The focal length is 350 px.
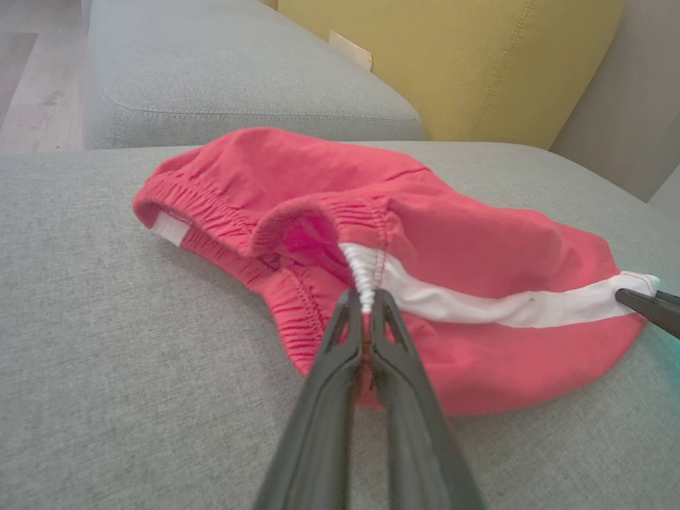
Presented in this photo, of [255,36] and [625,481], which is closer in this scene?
[625,481]

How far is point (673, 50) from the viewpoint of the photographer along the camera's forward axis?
583 mm

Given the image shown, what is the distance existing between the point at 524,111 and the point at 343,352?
762 mm

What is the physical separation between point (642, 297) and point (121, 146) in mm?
584

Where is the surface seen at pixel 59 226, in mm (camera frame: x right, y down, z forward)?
(-162, -16, 207)

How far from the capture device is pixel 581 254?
26.0 cm

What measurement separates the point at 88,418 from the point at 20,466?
0.076ft

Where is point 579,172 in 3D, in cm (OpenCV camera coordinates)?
(36.6, -12.7, 50.2)

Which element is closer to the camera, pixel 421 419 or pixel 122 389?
pixel 421 419

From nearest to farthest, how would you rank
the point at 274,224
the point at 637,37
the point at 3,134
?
the point at 274,224
the point at 637,37
the point at 3,134

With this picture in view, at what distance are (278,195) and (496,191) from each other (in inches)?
10.14

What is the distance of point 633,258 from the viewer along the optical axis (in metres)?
0.311

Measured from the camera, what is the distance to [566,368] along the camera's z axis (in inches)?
6.71

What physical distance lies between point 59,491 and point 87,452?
0.54 inches

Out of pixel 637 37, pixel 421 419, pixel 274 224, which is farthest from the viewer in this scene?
pixel 637 37

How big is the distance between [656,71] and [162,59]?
881mm

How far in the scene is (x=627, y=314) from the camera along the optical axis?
0.233 metres

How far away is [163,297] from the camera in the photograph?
178 millimetres

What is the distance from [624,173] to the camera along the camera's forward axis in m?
0.692

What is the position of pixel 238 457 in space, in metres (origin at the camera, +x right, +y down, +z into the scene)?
(-0.039, 0.077, 0.130)

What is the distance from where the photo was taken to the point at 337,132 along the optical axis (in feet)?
1.926

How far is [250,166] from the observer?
18.5cm

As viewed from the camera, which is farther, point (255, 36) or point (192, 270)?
point (255, 36)
